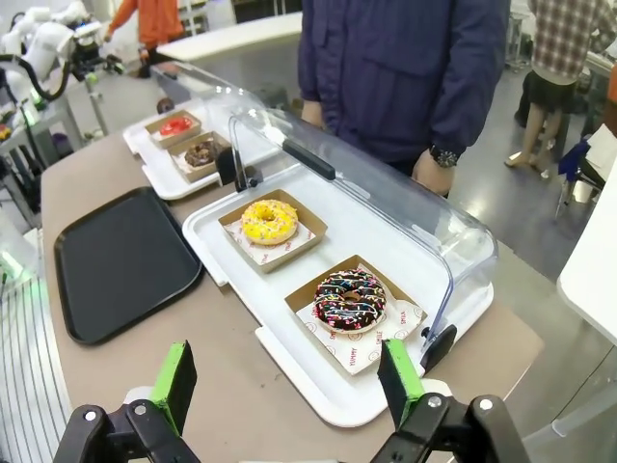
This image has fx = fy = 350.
tray in view: Yes.
sensor-to-point at (x=292, y=18) distance: 192 centimetres.
the yellow donut distance from lens: 59 centimetres.
shallower of the point at (x=224, y=280) and the point at (x=551, y=91): The point at (x=224, y=280).
